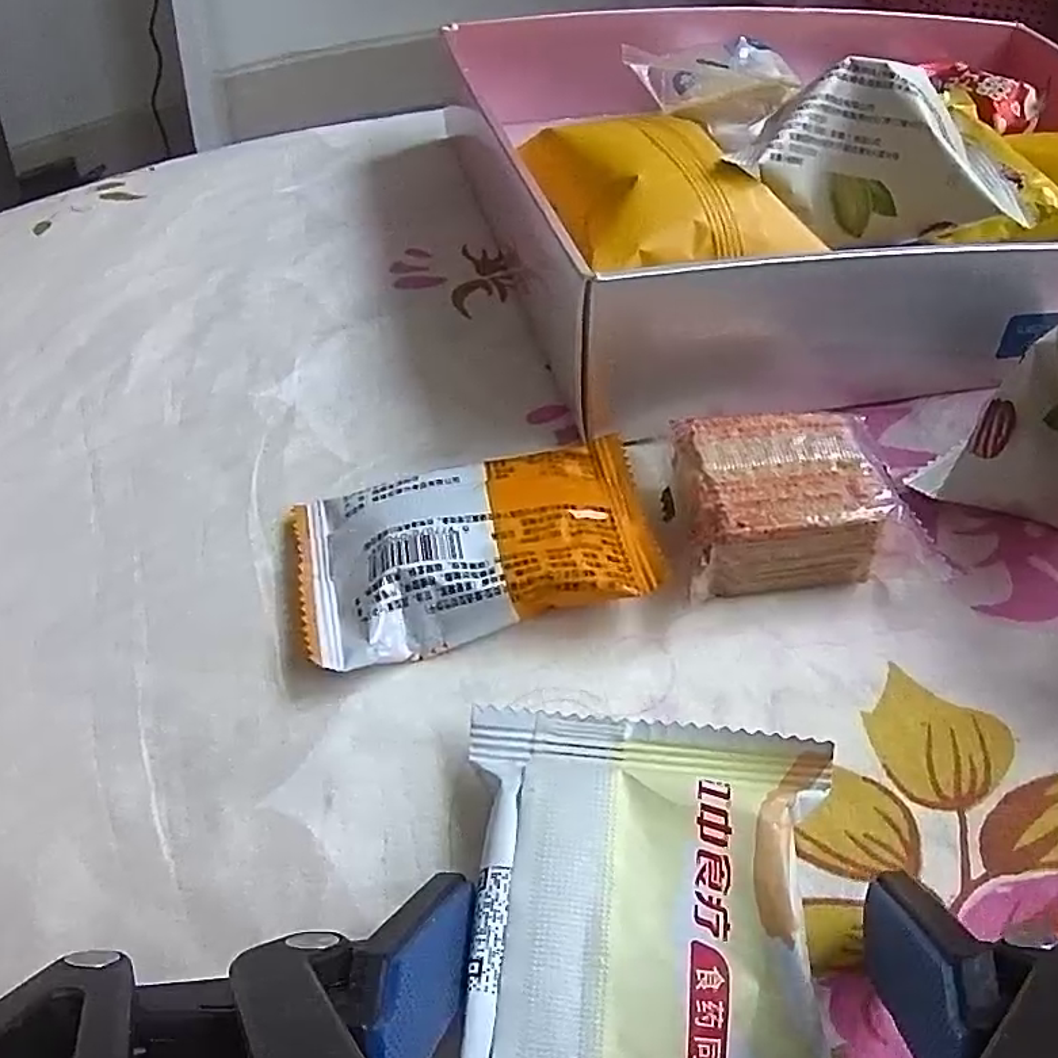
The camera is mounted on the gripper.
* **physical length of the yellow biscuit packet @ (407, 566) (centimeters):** 7
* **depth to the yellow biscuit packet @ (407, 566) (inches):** 8
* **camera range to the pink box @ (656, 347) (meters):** 0.21
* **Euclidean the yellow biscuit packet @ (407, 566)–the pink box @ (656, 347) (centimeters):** 7
